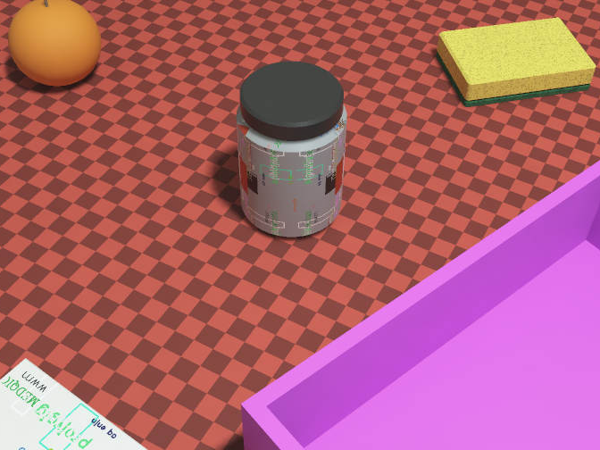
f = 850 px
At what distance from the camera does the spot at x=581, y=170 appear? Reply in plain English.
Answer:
It's roughly 65.2 centimetres from the lens.
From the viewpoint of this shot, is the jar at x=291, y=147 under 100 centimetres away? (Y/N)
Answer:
Y.
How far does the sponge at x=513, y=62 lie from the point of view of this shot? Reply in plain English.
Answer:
I'd say 70.2 centimetres.
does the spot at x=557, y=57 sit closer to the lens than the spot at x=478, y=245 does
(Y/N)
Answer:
N.
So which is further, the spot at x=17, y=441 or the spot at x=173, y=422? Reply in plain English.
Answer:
the spot at x=173, y=422
